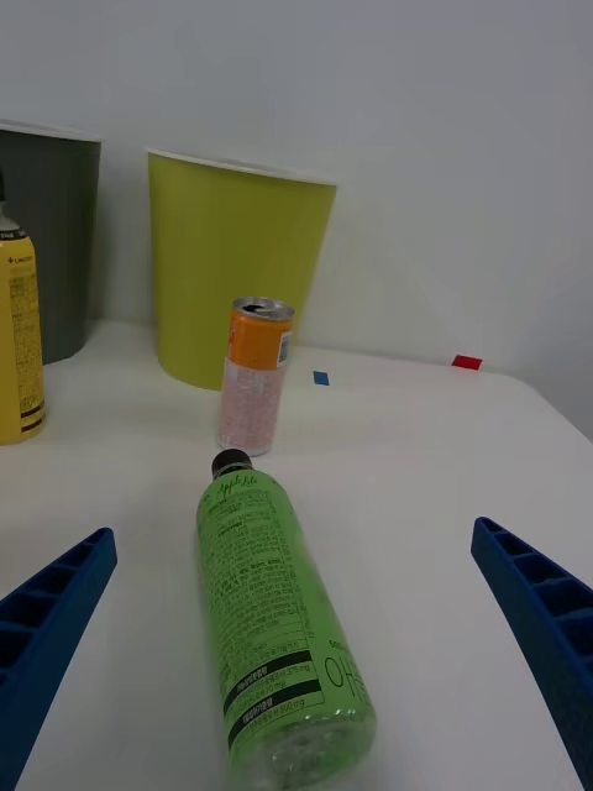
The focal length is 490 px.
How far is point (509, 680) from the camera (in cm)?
28.5
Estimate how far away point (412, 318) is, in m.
0.701
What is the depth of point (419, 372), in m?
0.697
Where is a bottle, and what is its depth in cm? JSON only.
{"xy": [276, 606], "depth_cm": 22.7}
